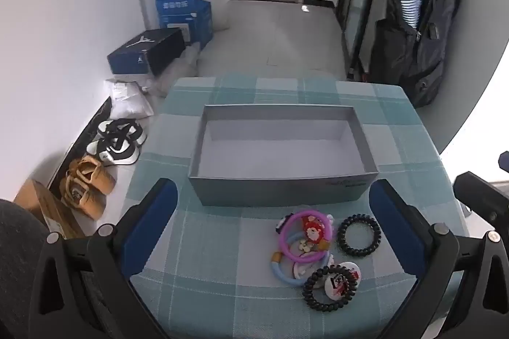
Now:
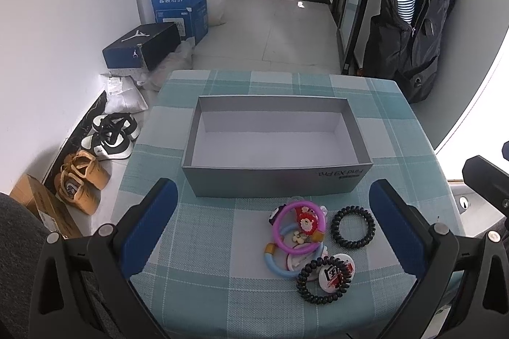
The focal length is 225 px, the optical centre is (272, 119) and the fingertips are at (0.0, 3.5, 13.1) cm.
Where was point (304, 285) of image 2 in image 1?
[310, 293]
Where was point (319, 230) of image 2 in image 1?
[325, 239]
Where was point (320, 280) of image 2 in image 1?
[326, 288]
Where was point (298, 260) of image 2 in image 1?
[304, 268]
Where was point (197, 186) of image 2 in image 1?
[203, 195]
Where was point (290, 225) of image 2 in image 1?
[296, 234]
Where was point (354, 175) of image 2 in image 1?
[360, 184]
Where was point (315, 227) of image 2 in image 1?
[321, 236]
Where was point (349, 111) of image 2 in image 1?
[355, 119]
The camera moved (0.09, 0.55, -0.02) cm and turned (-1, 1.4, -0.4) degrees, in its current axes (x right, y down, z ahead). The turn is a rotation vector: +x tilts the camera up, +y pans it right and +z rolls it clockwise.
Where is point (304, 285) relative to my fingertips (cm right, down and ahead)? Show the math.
In image 1: (310, 293)
Lens distortion: too large to triangulate
Estimated depth ≈ 16.1 cm
Right of the camera ≈ 2.8 cm
Down from the camera ≈ 15.1 cm
Offset = (right, down, depth) - fingertips = (2.8, 15.1, 16.1) - (0.0, 3.5, 13.1) = (2.8, 11.6, 3.0) cm
Between the fingers? no
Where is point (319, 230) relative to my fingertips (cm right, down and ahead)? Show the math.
In image 1: (325, 239)
Lens distortion: too large to triangulate
Estimated depth ≈ 18.3 cm
Right of the camera ≈ 4.2 cm
Down from the camera ≈ 10.1 cm
Offset = (right, down, depth) - fingertips = (4.2, 10.1, 18.3) - (0.0, 3.5, 13.1) = (4.2, 6.6, 5.2) cm
Between the fingers? no
